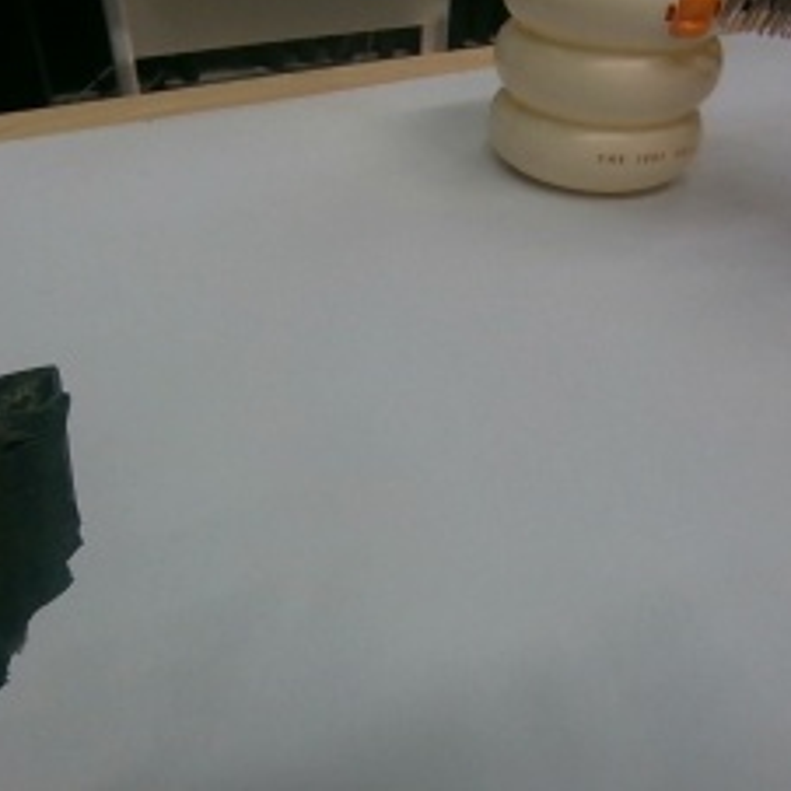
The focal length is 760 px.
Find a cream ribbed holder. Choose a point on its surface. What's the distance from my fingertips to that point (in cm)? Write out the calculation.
Where the fingertips would meet: at (439, 422), depth ≈ 11.4 cm
Cream ribbed holder: at (607, 61), depth ≈ 31.5 cm
Forward = object depth − fingertip depth = 31.5 − 11.4 = 20.1 cm
Right of the fingertips ≈ 8.7 cm
Down from the fingertips ≈ -13.7 cm
Total distance = √(forward² + right² + down²) = √(20.1² + 8.7² + (-13.7)²) = 25.8 cm
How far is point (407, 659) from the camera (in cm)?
17.6
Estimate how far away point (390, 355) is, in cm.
26.2
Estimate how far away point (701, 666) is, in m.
0.175
